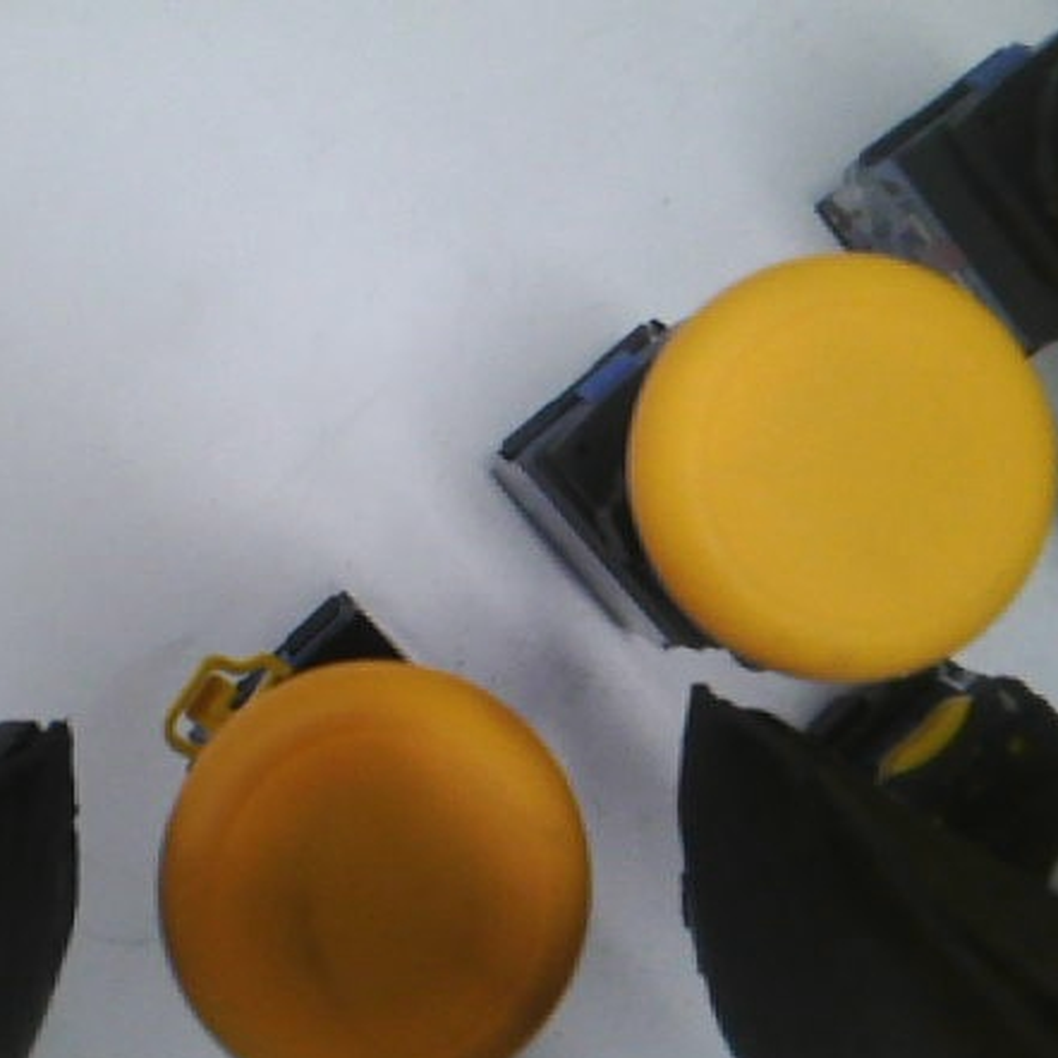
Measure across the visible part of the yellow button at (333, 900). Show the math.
True size ≈ 3.8 cm
Endpoints: (231, 1052), (478, 687)
Size in pixels = √((478 − 231)² + (1052 − 687)²) = 441 px
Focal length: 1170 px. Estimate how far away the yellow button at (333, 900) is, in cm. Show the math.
Depth = focal length × true size ÷ size in pixels = 1170 × 3.8 ÷ 441 = 10.1 cm
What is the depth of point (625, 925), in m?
0.178
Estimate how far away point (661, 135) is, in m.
0.181
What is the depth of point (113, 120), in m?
0.176
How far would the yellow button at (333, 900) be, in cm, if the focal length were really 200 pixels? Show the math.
Depth = focal length × true size ÷ size in pixels = 200 × 3.8 ÷ 441 = 1.7 cm
